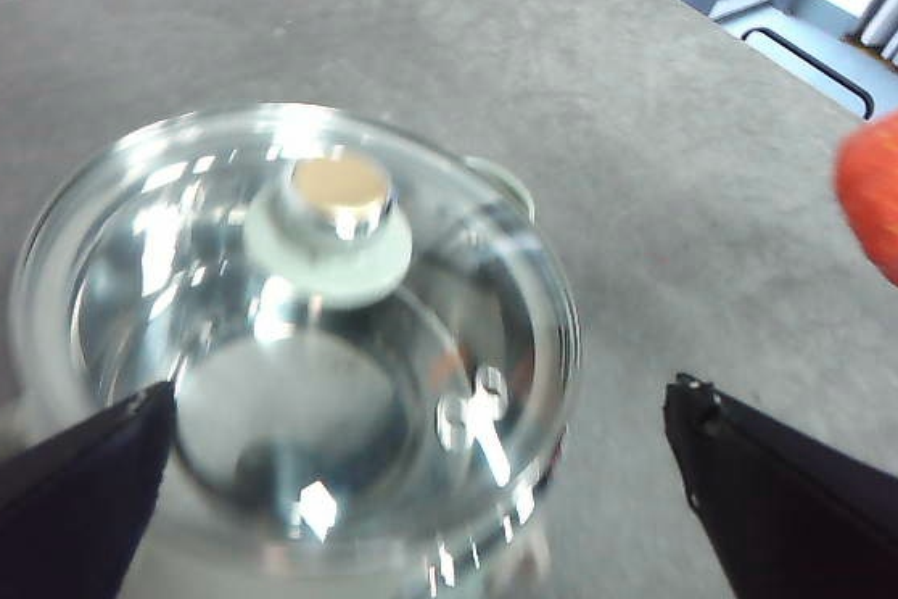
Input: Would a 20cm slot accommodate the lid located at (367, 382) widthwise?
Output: no
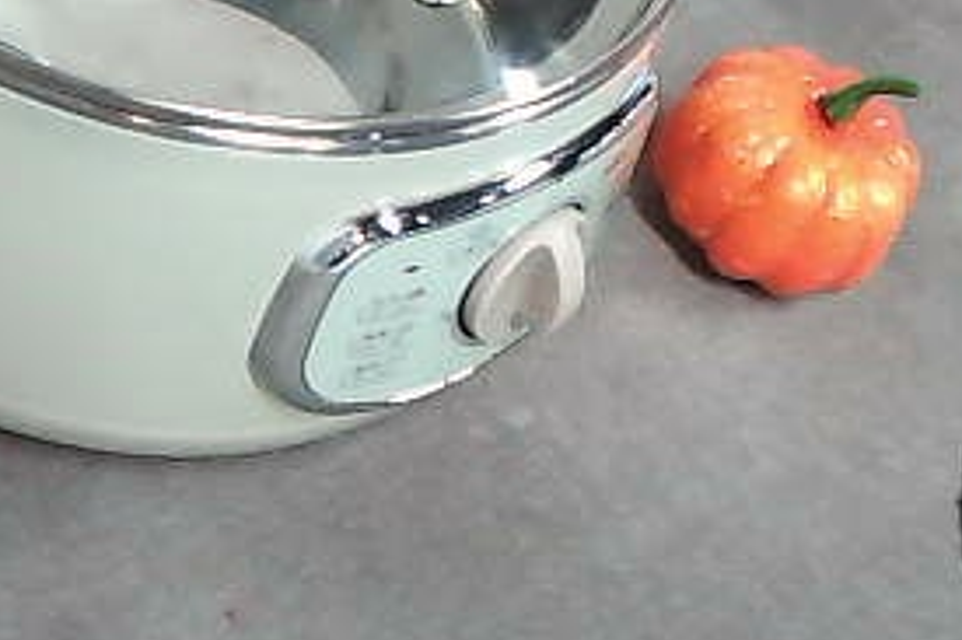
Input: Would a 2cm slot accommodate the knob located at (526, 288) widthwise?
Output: no
